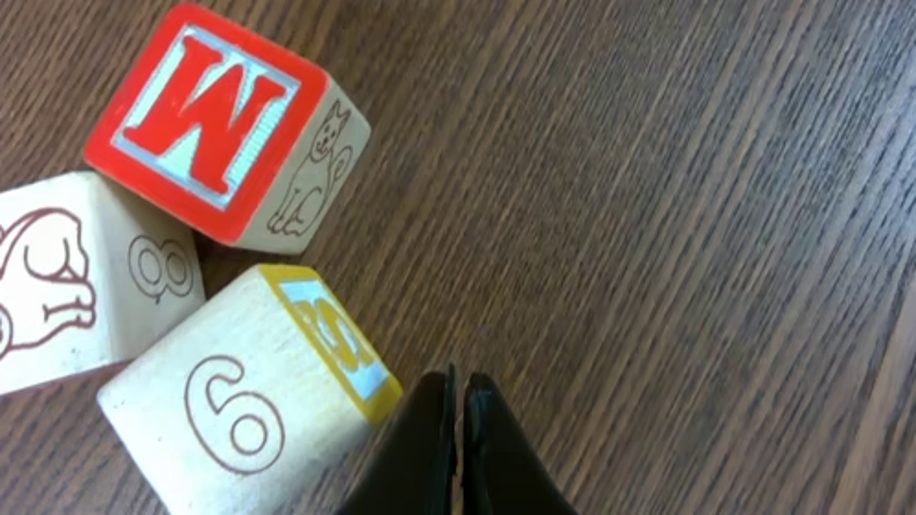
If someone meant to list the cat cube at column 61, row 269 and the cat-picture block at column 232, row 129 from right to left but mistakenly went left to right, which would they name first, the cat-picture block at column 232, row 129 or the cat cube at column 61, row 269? the cat cube
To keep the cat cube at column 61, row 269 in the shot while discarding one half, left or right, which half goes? right
